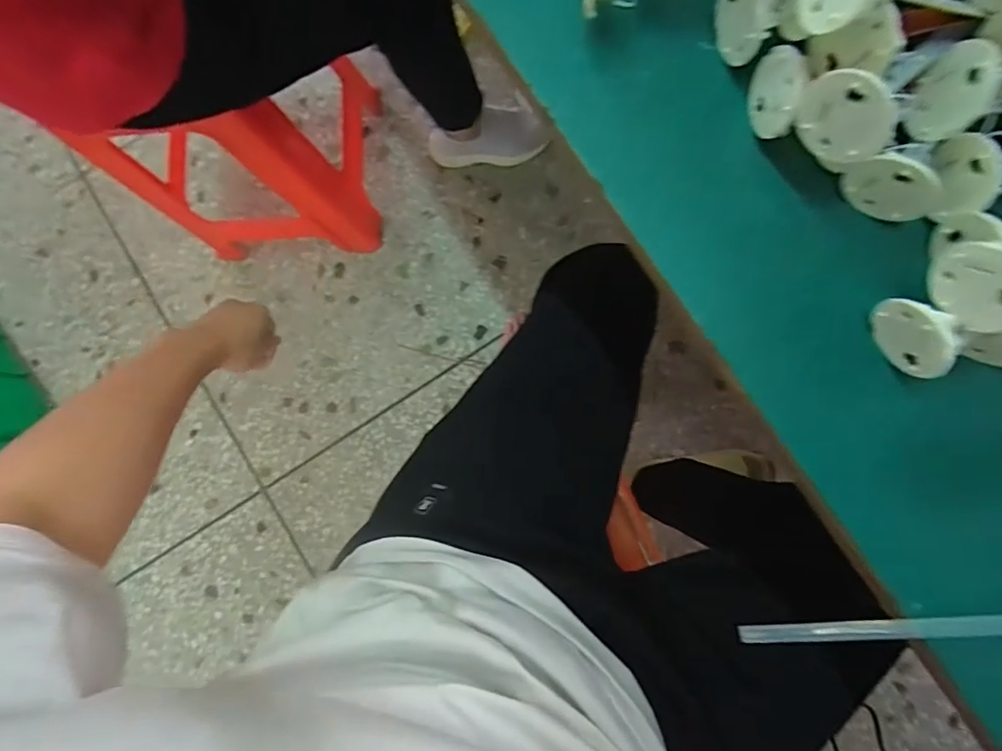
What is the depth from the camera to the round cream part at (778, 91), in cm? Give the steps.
Edges: (793, 45), (757, 137)
True size across the view ≈ 4.8 cm
Size in pixels = sqrt((793 - 757)^2 + (137 - 45)^2) = 99 px
Focal length ≈ 510 px
Distance = focal length * true size / size in pixels = 510 * 4.8 / 99 = 24.7 cm
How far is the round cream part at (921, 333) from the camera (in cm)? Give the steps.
Edges: (872, 338), (961, 338)
True size across the view ≈ 4.1 cm
Size in pixels = 961 - 872 = 89 px
Distance = focal length * true size / size in pixels = 510 * 4.1 / 89 = 23.5 cm
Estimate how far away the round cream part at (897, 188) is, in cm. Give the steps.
Edges: (839, 187), (943, 188)
True size across the view ≈ 4.9 cm
Size in pixels = sqrt((943 - 839)^2 + (188 - 187)^2) = 104 px
Distance = focal length * true size / size in pixels = 510 * 4.9 / 104 = 24.0 cm
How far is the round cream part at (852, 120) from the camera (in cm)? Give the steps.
Edges: (794, 120), (898, 120)
True size across the view ≈ 4.5 cm
Size in pixels = 898 - 794 = 104 px
Distance = focal length * true size / size in pixels = 510 * 4.5 / 104 = 22.1 cm
